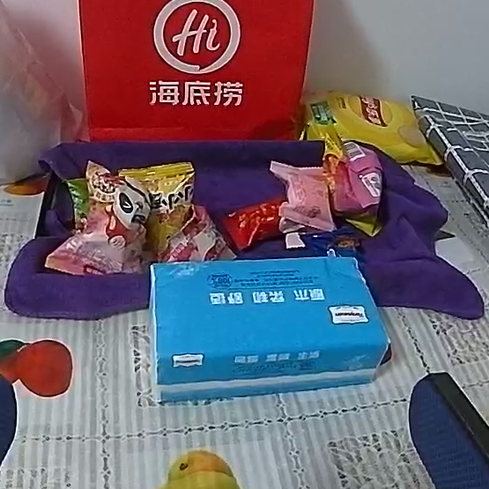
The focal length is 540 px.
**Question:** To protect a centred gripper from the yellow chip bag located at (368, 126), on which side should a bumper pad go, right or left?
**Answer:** right

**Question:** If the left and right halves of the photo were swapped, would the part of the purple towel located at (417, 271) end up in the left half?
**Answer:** yes

